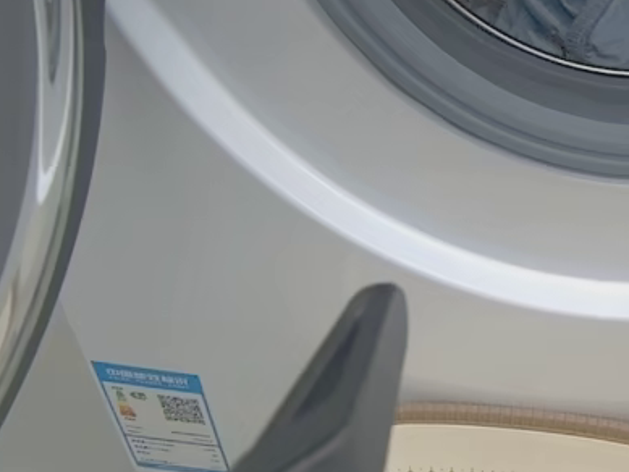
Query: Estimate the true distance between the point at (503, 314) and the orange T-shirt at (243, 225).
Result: This photo doesn't show any orange T-shirt.
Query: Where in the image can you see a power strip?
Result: I can't see the power strip here.
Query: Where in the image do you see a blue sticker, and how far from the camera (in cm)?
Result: (157, 416), 51.0 centimeters
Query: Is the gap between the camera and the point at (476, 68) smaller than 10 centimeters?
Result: No
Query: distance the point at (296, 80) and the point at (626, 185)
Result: Roughly 15.1 centimeters in a straight line.
